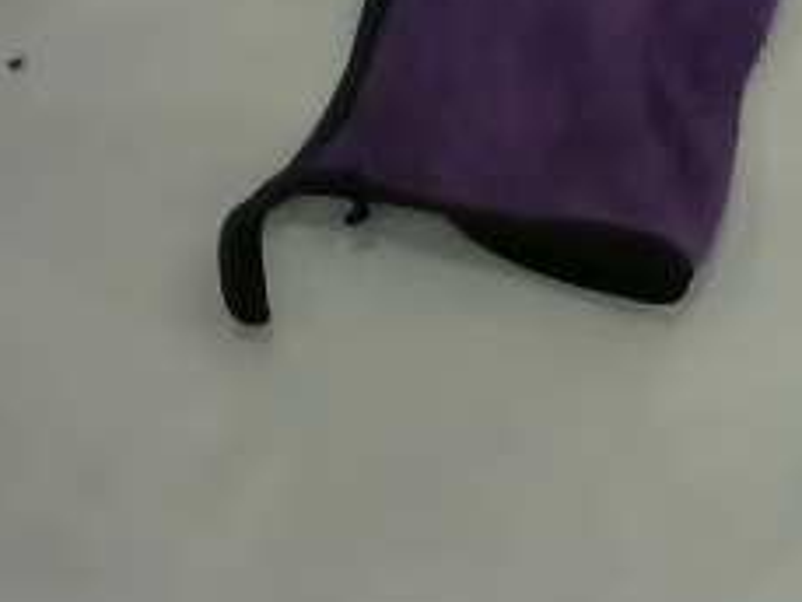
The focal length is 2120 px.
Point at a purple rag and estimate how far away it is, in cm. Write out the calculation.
Pixel: (565, 64)
Endpoints: (342, 77), (731, 180)
Apparent size = sqrt((731 - 342)^2 + (180 - 77)^2) = 402 px
Actual size: about 10.8 cm
Depth = focal length * actual size / apparent size = 2120 * 10.8 / 402 = 57.0 cm
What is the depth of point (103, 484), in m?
0.51
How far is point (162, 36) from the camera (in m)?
0.58
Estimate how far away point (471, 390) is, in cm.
52.7
